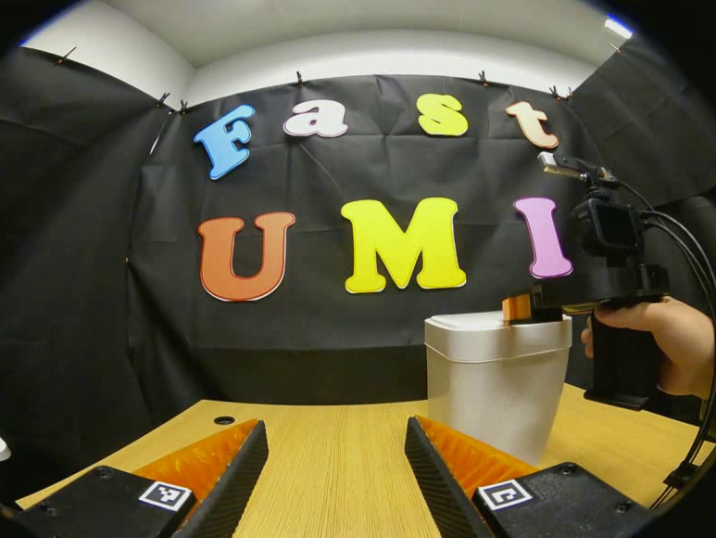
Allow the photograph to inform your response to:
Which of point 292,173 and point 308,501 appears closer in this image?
point 308,501

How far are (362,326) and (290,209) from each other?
1.375ft

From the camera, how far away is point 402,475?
1.085 feet

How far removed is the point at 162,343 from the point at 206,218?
43.0cm

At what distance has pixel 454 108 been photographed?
0.934 m

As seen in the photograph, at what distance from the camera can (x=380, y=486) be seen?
0.302m

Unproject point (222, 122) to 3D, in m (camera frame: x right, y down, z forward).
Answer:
(-0.475, -0.621, 0.878)

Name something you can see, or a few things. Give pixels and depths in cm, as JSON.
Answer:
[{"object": "wooden table", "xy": [328, 506], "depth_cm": 25.3}, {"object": "white desktop garbage bin", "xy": [495, 381], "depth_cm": 29.8}]

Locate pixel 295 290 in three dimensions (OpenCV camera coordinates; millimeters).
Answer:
(-159, 62, 746)

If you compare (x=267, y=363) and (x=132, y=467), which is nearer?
(x=132, y=467)

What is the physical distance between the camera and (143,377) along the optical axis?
633 mm

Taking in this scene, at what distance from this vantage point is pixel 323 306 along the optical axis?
741 millimetres

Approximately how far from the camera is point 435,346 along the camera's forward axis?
0.402m

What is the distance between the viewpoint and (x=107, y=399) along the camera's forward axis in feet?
1.681

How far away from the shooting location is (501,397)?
0.294 metres

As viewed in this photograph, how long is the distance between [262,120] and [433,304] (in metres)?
0.891

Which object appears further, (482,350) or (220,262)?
(220,262)

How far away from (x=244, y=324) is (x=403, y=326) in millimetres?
410
